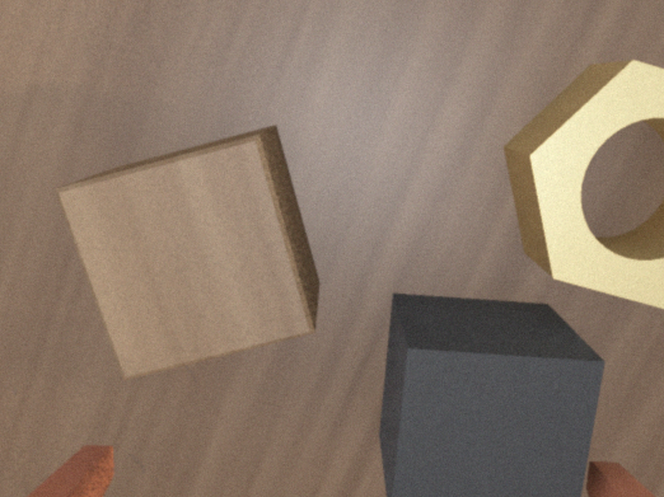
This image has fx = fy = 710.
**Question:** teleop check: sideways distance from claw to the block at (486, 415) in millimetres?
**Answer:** 23 millimeters right

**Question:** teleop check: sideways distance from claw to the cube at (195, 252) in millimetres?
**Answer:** 25 millimeters left

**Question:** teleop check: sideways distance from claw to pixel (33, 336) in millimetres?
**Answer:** 67 millimeters left

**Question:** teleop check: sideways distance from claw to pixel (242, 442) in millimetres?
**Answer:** 24 millimeters left

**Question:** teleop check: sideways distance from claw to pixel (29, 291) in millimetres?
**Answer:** 66 millimeters left

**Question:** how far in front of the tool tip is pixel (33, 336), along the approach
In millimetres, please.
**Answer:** 21 millimeters

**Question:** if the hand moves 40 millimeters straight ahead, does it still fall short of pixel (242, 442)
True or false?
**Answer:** false

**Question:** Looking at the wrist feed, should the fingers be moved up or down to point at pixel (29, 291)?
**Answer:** up

